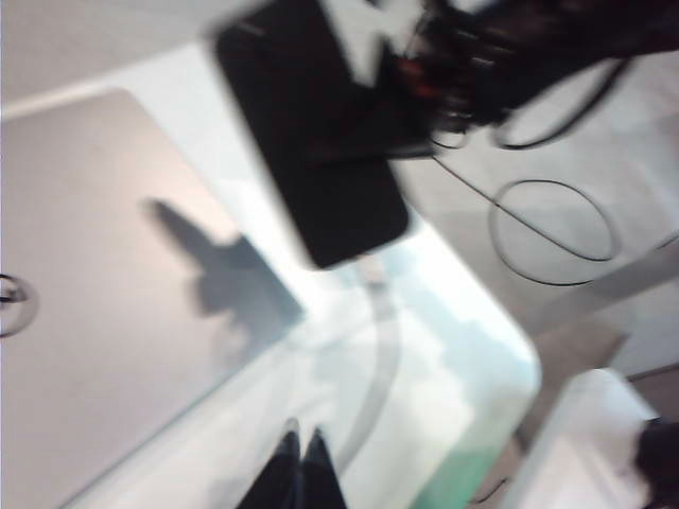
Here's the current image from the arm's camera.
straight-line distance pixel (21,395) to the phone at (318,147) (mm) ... 216
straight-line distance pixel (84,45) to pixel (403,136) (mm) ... 1272
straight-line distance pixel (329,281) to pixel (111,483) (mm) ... 211
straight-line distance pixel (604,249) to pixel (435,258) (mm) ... 1421
